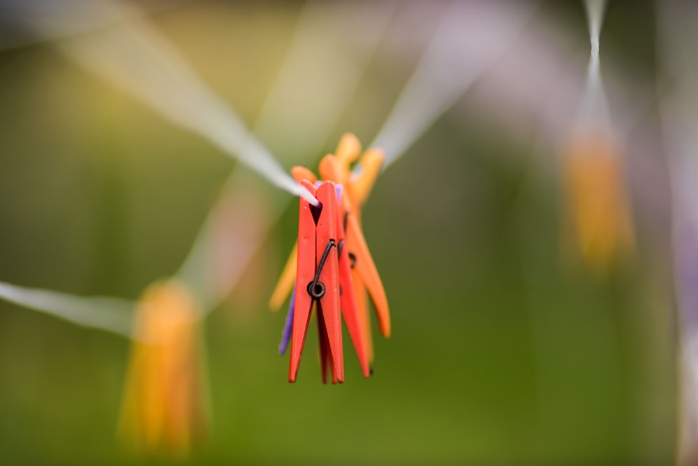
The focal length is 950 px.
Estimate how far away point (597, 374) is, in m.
0.439
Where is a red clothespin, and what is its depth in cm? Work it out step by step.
Position in the image: (319, 281)
Edges: (322, 183), (323, 380)
Span in the image = √((323 - 322)² + (380 - 183)²) = 197 px
True span ≈ 6.5 cm
Distance from the camera = focal length · true span / span in the image = 950 · 6.5 / 197 = 31.3 cm
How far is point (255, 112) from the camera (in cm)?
44.8
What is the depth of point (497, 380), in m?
0.444
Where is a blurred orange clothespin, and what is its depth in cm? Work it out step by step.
Position in the image: (165, 374)
Edges: (162, 454), (169, 281)
Span in the image = √((169 - 162)² + (454 - 281)²) = 173 px
True span ≈ 8.1 cm
Distance from the camera = focal length · true span / span in the image = 950 · 8.1 / 173 = 44.5 cm
